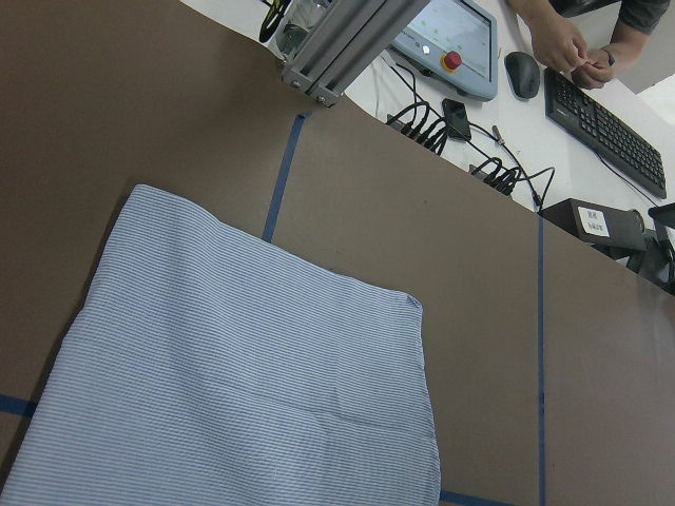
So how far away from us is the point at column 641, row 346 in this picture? 775 mm
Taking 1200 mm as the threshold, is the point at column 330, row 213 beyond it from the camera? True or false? false
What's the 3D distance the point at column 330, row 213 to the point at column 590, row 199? 754 mm
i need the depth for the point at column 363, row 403 467 mm
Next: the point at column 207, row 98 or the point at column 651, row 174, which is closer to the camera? the point at column 207, row 98
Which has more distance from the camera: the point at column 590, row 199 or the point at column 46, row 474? the point at column 590, row 199
